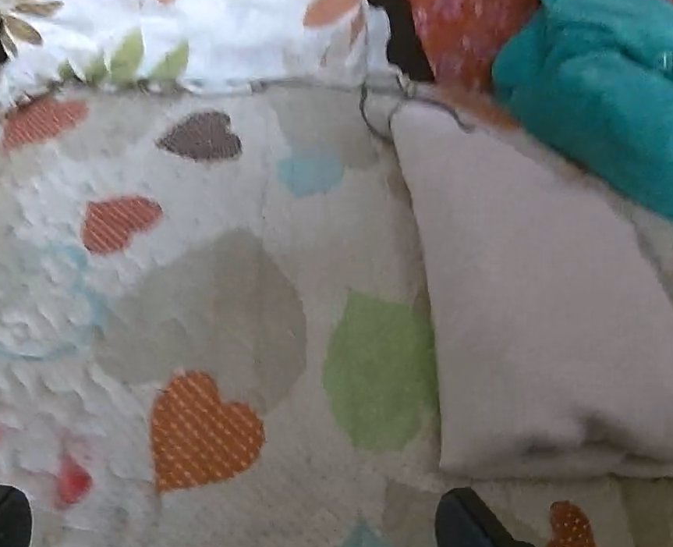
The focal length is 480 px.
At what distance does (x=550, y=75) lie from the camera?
0.435 m

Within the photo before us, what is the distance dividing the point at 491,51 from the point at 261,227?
0.440 m

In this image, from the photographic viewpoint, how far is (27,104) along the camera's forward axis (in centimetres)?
38.7

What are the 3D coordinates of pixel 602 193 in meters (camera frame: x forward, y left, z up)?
(0.433, -0.274, 0.090)

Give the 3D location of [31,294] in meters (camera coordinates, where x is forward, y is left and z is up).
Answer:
(0.241, 0.177, -0.007)

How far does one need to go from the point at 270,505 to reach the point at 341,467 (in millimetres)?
36

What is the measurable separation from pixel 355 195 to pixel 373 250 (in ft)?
0.193

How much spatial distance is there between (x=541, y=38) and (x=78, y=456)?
1.900 feet

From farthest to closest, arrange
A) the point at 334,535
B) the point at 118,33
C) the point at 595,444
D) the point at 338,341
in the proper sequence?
the point at 118,33 > the point at 338,341 > the point at 595,444 > the point at 334,535

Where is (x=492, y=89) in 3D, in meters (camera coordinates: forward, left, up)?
(0.586, -0.215, 0.247)

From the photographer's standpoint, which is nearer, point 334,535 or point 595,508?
point 334,535

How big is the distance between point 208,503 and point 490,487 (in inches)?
5.09

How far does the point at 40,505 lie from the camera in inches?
6.10

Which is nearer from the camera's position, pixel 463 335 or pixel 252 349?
pixel 463 335

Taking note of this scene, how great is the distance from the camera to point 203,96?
426 millimetres

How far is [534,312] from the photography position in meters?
0.231

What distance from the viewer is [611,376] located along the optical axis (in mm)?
218

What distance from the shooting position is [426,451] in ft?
0.690

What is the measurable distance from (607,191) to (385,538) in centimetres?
41.8

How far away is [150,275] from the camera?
26.7cm

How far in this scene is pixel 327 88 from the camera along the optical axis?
46.4 cm

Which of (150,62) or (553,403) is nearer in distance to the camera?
(553,403)

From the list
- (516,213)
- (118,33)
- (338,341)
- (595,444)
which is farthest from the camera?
(118,33)
